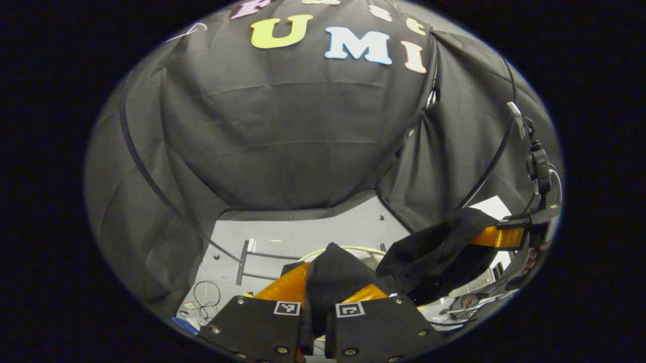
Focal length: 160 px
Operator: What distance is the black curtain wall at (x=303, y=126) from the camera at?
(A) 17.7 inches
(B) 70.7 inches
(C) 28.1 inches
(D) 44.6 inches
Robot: (A) 17.7 inches
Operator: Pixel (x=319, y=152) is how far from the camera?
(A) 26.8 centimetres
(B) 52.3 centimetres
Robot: (B) 52.3 centimetres
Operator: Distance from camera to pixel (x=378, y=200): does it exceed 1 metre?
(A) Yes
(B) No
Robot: (B) No
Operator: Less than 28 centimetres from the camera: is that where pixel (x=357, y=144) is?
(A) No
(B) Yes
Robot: (A) No
